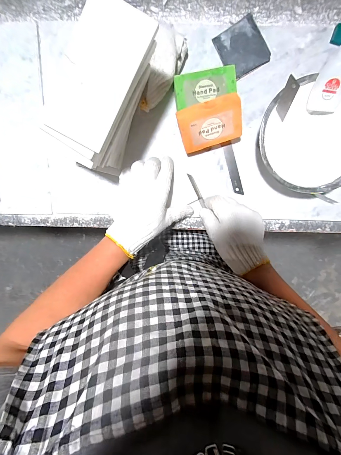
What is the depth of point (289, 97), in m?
0.326
